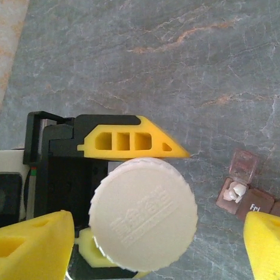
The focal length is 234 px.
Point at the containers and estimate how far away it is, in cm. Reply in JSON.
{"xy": [263, 202], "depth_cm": 24.8}
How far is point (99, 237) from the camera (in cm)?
8.7
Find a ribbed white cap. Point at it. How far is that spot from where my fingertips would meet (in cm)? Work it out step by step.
Where the fingertips would meet: at (159, 222), depth ≈ 9.3 cm
Ribbed white cap: at (144, 214), depth ≈ 8.7 cm
Ahead = object depth - fingertip depth = 8.7 - 9.3 = -0.6 cm
Right of the fingertips ≈ -0.5 cm
Down from the fingertips ≈ -0.5 cm
Distance = √(ahead² + right² + down²) = √((-0.6)² + (-0.5)² + (-0.5)²) = 0.9 cm
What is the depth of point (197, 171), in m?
0.313
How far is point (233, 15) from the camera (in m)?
0.300
